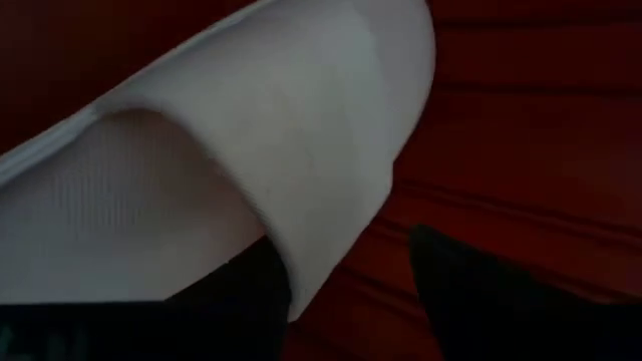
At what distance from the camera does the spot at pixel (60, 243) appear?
Depth: 10.4 centimeters.
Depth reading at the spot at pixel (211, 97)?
Around 8.0 centimeters.
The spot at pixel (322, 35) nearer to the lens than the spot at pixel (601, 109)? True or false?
True.
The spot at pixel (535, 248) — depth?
About 13.4 centimeters.
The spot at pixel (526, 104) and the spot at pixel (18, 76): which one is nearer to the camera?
Looks like the spot at pixel (18, 76).
